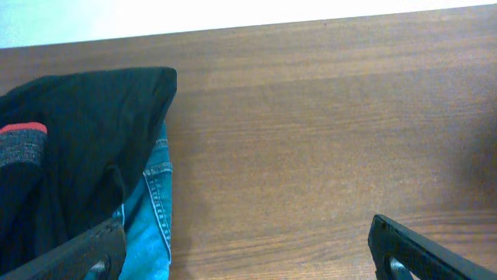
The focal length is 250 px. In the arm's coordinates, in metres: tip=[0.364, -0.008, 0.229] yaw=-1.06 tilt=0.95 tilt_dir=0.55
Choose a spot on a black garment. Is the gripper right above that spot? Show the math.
Black garment: pixel (101, 109)
Going straight down, the gripper lands at: (257, 260)
Gap right in the picture: about -0.187 m
Gap up in the picture: about 0.161 m
Picture right, in the arm's axes = (cos(yaw), sin(yaw)) = (cos(-1.06), sin(-1.06)) = (0.489, -0.872)
Picture up, in the arm's axes = (-sin(yaw), cos(yaw)) = (0.872, 0.489)
Move = gap right * picture right + gap up * picture up = -0.187 * (0.489, -0.872) + 0.161 * (0.872, 0.489) = (0.049, 0.242) m
Goal = tip + move = (0.364, -0.008) + (0.049, 0.242) = (0.413, 0.234) m
Distance to move = sqrt(0.049^2 + 0.242^2) = 0.247 m
Lined up (within 0.02 m)? 0.247 >= 0.02, so no
